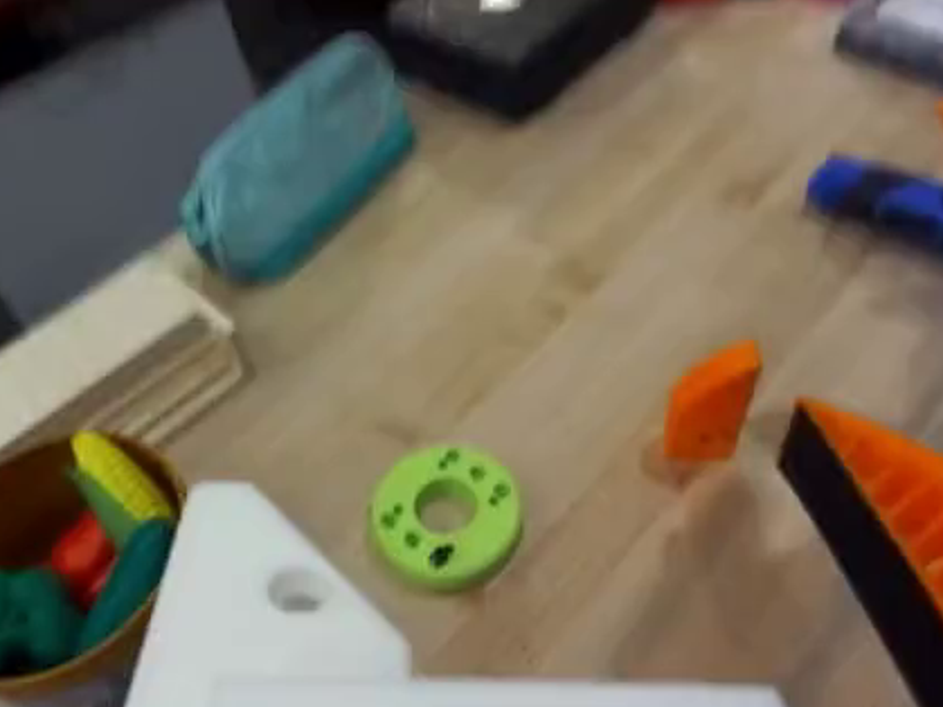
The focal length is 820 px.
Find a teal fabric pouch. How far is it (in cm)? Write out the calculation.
Position in the image: (300, 160)
Edges: (249, 111), (351, 213)
Apparent span = √((351 - 249)² + (213 - 111)²) = 144 px
Actual span ≈ 11.3 cm
Depth = focal length · actual span / apparent span = 820 · 11.3 / 144 = 64.3 cm
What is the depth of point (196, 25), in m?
1.512
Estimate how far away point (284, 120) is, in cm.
62.7
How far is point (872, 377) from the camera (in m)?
0.528
